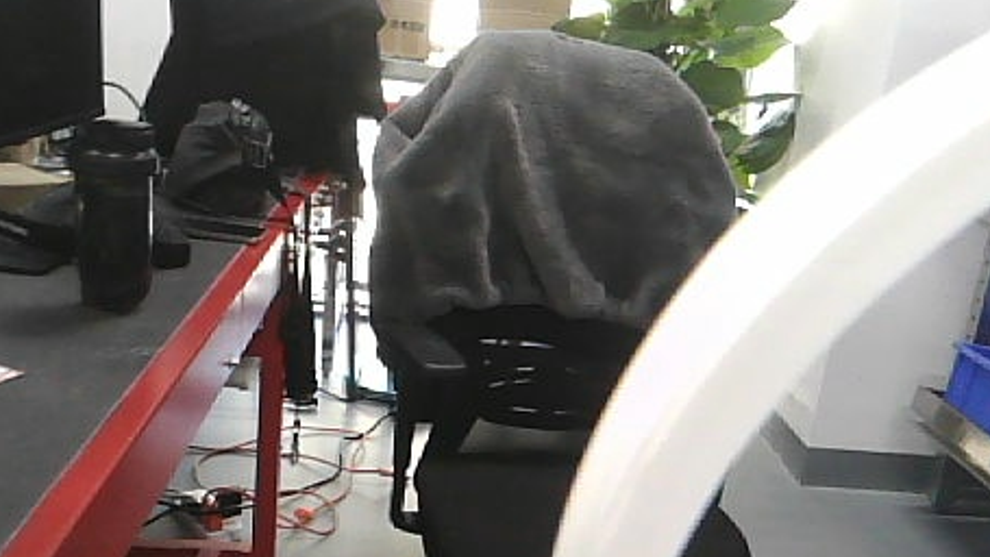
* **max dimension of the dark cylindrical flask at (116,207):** 0.210 metres
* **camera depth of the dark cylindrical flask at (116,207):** 1.172 metres
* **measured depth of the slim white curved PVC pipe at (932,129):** 0.077 metres
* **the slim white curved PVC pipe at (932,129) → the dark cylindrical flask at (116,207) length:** 1.214 metres
